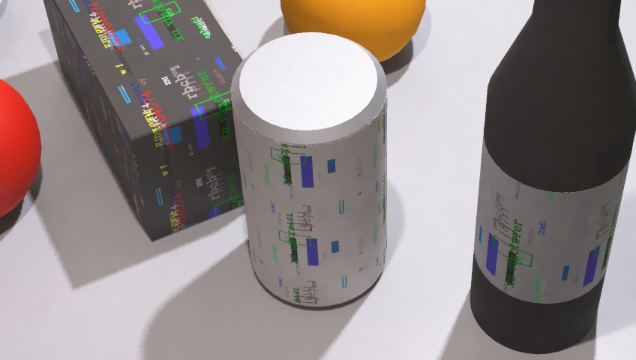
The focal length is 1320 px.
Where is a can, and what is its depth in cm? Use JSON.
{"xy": [313, 166], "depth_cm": 54.6}
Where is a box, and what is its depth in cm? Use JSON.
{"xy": [156, 102], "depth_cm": 61.3}
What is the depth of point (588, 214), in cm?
53.1
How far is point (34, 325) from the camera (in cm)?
62.6
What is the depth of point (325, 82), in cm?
55.2
